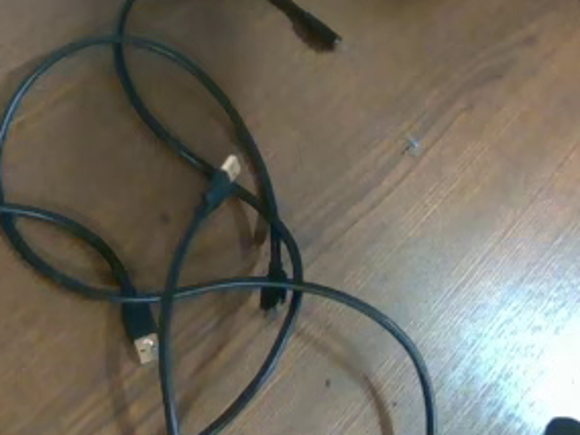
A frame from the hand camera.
The photo places pixel (125, 49) at a depth of 404 mm.
The photo places pixel (416, 133) at a depth of 451 mm.
The photo places pixel (442, 312) at a depth of 408 mm.
The photo places pixel (434, 104) at a depth of 465 mm.
The photo places pixel (15, 159) at a depth of 356 mm.
The photo places pixel (243, 326) at a depth of 364 mm.
The 3D distance between pixel (35, 47) and pixel (416, 133) comes to 250 mm.
